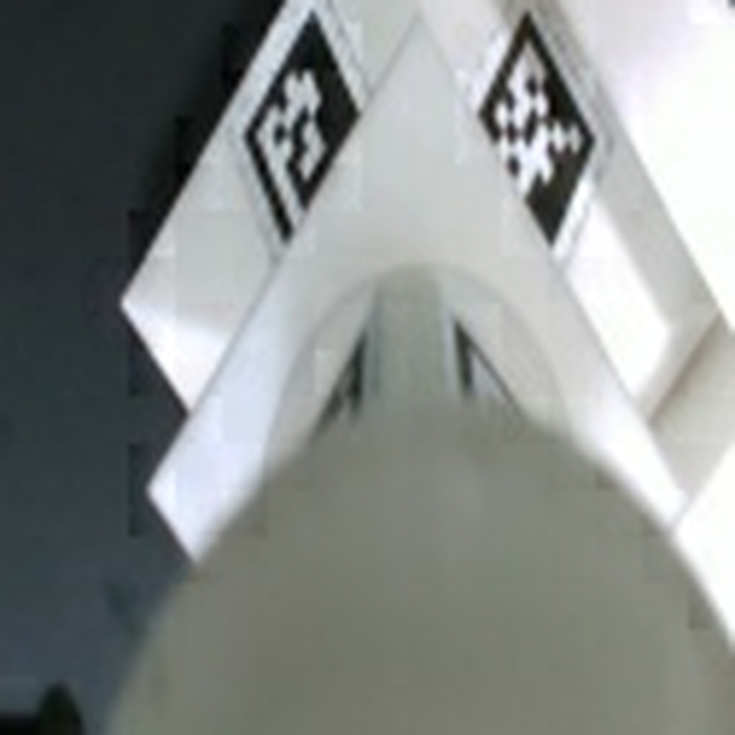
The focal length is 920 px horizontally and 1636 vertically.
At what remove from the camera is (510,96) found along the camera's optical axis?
0.563 feet

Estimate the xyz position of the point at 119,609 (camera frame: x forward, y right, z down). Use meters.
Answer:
(0.212, -0.055, 0.030)

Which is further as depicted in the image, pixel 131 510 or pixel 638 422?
pixel 131 510

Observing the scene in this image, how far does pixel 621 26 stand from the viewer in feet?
0.506

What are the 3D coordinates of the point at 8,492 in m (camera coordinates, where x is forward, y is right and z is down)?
(0.208, -0.078, 0.015)

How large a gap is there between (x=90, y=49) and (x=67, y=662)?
0.079m

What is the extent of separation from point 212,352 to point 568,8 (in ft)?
0.252

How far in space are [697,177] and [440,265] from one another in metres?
0.058

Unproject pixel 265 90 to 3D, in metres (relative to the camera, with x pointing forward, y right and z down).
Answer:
(0.178, -0.020, -0.030)

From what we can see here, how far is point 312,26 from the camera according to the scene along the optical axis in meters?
0.174

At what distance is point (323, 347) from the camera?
0.132 meters

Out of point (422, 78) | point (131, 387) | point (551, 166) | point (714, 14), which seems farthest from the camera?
point (131, 387)

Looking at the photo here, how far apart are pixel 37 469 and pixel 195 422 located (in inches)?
3.38

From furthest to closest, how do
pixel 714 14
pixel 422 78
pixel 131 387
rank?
1. pixel 131 387
2. pixel 714 14
3. pixel 422 78

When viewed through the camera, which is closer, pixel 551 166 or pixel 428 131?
pixel 428 131

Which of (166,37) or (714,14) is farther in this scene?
(166,37)

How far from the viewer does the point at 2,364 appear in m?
0.203

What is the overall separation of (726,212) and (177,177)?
109 millimetres

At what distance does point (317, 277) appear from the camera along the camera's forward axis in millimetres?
130

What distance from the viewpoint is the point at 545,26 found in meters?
0.172

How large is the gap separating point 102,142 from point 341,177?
8.5cm

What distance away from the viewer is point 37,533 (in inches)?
8.25

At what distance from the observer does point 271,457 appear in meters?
0.136
